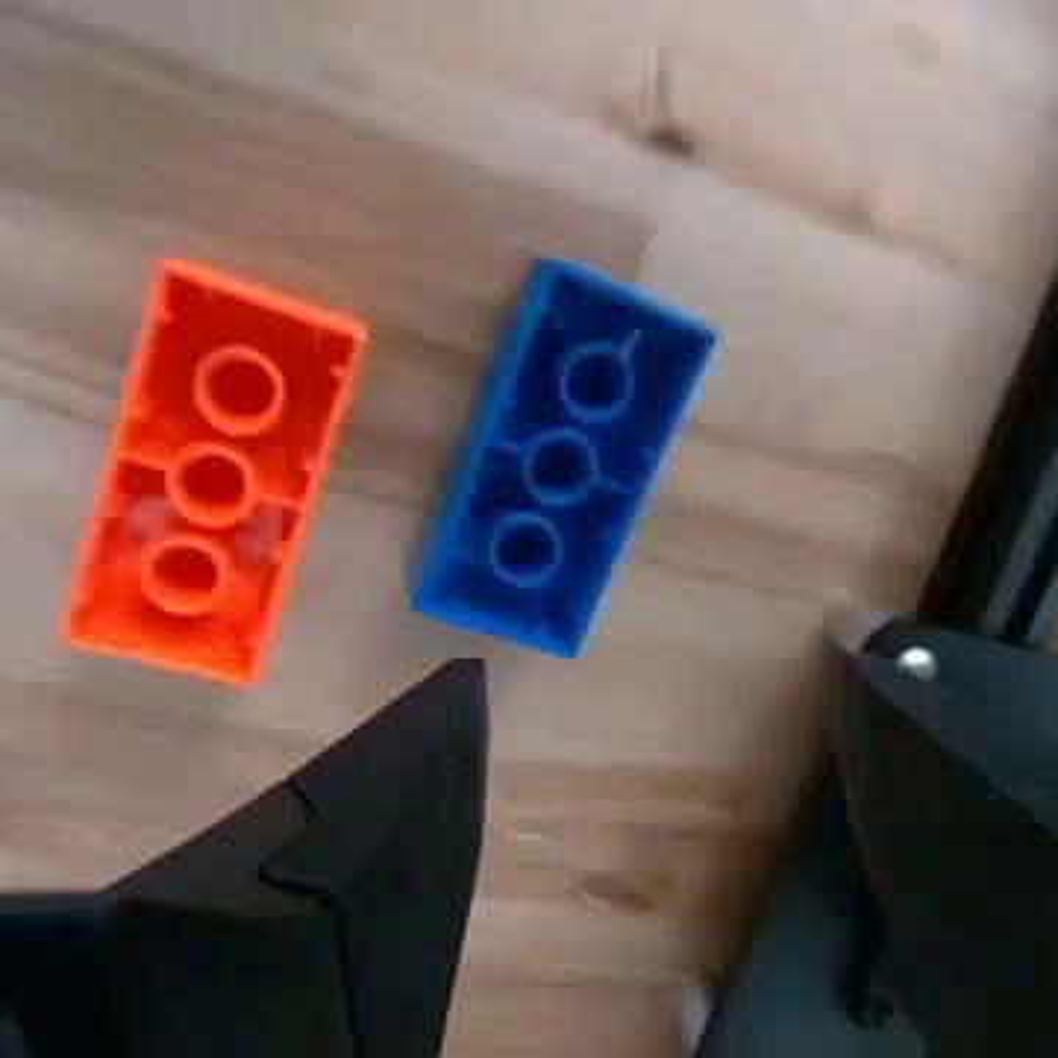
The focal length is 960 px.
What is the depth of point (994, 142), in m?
0.194
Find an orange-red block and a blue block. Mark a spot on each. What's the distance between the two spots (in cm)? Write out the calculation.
Orange-red block: pixel (248, 357), depth ≈ 14.9 cm
Blue block: pixel (601, 362), depth ≈ 16.7 cm
Difference across the image ≈ 5.6 cm
Depth difference = 16.7 - 14.9 = 1.8 cm
Distance = √(difference across the image² + depth difference²) = √(5.6² + 1.8²) = 5.9 cm
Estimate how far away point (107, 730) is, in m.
0.186
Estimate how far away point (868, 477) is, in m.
0.210
